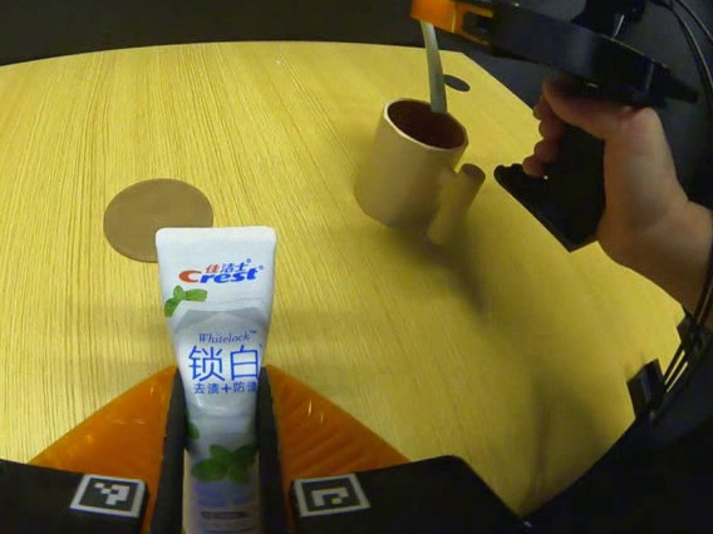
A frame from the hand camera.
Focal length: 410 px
- So is the round brown coaster located at column 157, row 218 further from the camera than 610 millimeters, would you say? Return a boolean.
= False
- Can you tell how far the toothpaste tube located at column 219, row 342 is from the camera (millimetres)? No need to be exact. Leave out the unit.
= 121
- Estimate how far from the lens the beige cup located at column 409, row 162 is. I need it in millimetres. No need to be exact. Leave out the unit.
= 336
